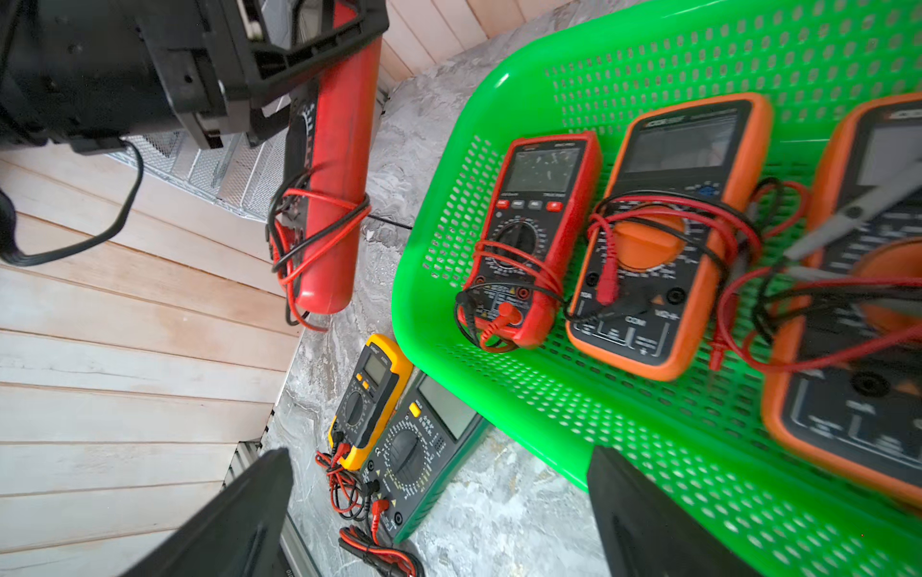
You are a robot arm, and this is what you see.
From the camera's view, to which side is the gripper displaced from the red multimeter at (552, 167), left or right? left
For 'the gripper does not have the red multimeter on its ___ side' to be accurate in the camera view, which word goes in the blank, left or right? left
